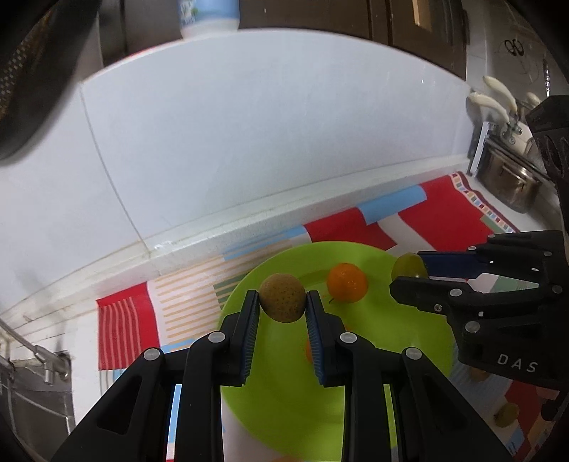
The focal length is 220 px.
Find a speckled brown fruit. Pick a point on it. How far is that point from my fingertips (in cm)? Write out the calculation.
Where the fingertips would meet: at (281, 298), depth ~ 13.1 cm
Speckled brown fruit: at (281, 292), depth ~ 10.7 cm
Forward = object depth - fingertip depth = 10.7 - 13.1 = -2.4 cm
Right of the fingertips ~ 0.0 cm
Down from the fingertips ~ -0.9 cm
Straight-line distance = sqrt(forward**2 + right**2 + down**2) = sqrt((-2.4)**2 + 0.0**2 + (-0.9)**2) = 2.6 cm
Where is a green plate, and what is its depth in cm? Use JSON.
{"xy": [281, 404], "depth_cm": 13.5}
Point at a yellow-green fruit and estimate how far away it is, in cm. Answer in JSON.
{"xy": [409, 265], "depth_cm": 12.4}
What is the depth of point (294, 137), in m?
0.214
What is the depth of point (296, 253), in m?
0.235
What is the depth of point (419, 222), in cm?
28.4
